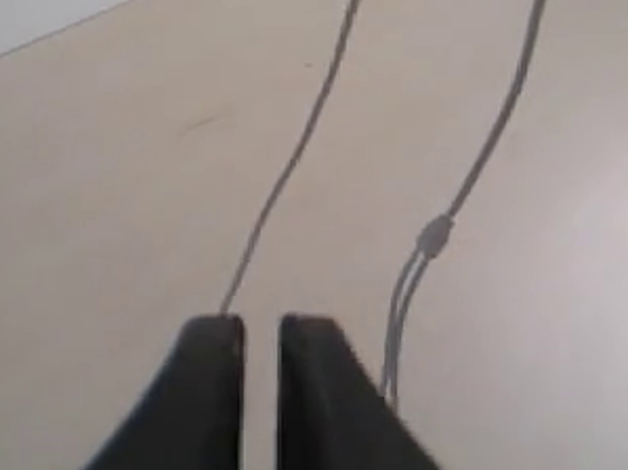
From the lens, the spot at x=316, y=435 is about 9.4 cm away.
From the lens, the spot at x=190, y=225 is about 57.1 cm away.
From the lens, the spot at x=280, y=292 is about 54.2 cm away.
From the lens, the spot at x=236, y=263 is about 55.4 cm away.
